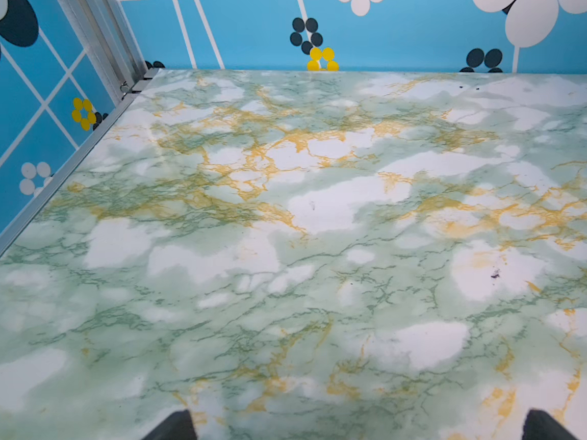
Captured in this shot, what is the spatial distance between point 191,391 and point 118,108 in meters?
0.300

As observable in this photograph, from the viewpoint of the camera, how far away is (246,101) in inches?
14.23

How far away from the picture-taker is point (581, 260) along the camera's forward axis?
0.617 feet

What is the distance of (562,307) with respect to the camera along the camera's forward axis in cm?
17.1

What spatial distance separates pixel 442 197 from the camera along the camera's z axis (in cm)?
24.0

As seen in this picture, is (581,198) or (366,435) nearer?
(366,435)

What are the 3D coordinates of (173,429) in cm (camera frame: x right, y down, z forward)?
(-3.1, 5.3, 9.7)

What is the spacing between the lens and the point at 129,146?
331 millimetres

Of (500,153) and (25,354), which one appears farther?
(500,153)

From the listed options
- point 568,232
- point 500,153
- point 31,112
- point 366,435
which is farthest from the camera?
point 31,112

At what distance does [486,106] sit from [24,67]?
431 mm

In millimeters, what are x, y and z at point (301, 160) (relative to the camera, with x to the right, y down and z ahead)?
(9, -46, 288)

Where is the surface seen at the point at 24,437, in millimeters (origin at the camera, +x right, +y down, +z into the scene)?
(-121, 94, 178)

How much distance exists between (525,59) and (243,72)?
0.328m

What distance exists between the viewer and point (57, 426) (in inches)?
7.02

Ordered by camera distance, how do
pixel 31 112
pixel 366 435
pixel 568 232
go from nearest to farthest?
pixel 366 435, pixel 568 232, pixel 31 112

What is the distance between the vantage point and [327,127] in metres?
0.315

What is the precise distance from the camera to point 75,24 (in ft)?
1.373

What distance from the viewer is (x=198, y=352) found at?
7.52 inches

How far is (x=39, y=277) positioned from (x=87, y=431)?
0.356 ft

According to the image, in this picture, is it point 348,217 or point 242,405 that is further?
point 348,217

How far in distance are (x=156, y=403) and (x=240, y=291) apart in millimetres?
66

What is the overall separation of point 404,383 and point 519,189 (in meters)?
0.167
